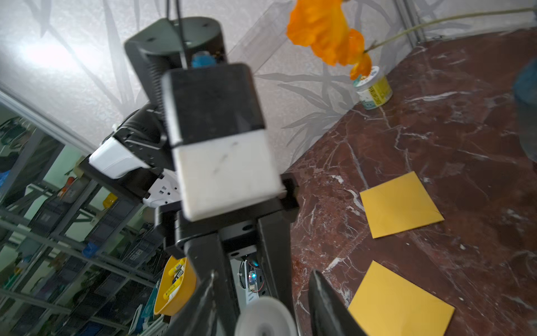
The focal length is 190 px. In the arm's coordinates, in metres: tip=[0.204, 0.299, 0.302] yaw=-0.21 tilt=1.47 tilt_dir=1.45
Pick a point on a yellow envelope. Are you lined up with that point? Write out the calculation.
Yellow envelope: at (400, 207)
Where the gripper would land if lowered vertically: (294, 296)
Error right in the image ~ 0.084 m
Error up in the image ~ 0.212 m
Image right, in the arm's axes = (cos(yaw), sin(yaw)) = (cos(-0.21), sin(-0.21)) = (0.978, -0.208)
Image up, in the arm's axes = (-sin(yaw), cos(yaw)) = (0.208, 0.978)
Move = error right * image right + error up * image up = 0.084 * (0.978, -0.208) + 0.212 * (0.208, 0.978) = (0.126, 0.190) m
Target = tip + move = (0.204, 0.299) + (0.126, 0.190) = (0.330, 0.489) m
Distance to move = sqrt(0.126**2 + 0.190**2) = 0.228 m
Lined up (within 0.02 m)? 0.228 >= 0.02, so no
